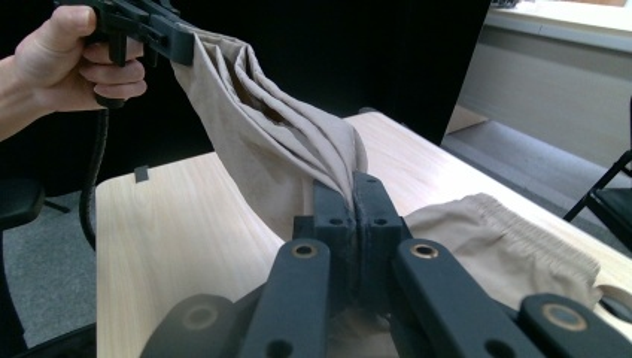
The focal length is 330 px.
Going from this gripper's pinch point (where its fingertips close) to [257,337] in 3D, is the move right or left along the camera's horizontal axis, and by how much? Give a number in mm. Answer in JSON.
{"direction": "left", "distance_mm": 17}

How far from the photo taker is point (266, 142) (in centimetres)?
14.1

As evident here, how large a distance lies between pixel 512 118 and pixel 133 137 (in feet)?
5.686

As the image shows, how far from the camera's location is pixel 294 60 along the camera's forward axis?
136.6 centimetres

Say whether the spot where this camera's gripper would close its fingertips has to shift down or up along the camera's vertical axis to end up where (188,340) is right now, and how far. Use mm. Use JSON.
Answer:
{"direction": "down", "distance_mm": 19}

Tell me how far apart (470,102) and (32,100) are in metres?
1.821

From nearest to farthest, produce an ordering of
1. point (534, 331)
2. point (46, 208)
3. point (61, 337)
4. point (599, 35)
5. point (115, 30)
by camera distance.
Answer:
point (534, 331), point (115, 30), point (61, 337), point (599, 35), point (46, 208)

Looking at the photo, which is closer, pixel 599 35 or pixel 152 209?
pixel 152 209

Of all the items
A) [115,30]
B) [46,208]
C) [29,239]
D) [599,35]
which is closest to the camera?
[115,30]

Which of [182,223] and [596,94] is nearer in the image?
[182,223]

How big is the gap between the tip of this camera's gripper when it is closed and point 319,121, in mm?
48

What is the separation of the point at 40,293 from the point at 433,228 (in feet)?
4.505

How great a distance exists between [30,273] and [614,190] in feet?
6.454

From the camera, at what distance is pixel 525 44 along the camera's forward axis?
1.405 metres

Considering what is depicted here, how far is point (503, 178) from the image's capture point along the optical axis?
1.639 m

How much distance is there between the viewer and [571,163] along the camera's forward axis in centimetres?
173.2

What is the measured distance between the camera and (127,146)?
1.364m

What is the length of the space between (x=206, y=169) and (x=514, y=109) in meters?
1.518

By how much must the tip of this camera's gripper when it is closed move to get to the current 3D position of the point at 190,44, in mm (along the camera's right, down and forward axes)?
(-95, -99, 110)

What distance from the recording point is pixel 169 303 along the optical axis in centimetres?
36.5

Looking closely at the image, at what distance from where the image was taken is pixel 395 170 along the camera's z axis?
1.899 ft

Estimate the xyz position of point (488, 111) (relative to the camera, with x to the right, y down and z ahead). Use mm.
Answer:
(884, -345, 1650)

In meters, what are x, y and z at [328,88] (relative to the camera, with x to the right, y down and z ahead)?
(0.062, -0.419, 1.514)

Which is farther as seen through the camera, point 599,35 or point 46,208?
point 46,208

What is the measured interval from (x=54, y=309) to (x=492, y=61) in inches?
81.00

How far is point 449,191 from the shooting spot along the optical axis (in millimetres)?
530

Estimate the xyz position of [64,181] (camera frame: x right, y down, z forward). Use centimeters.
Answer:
(-102.9, 1.1, 131.9)
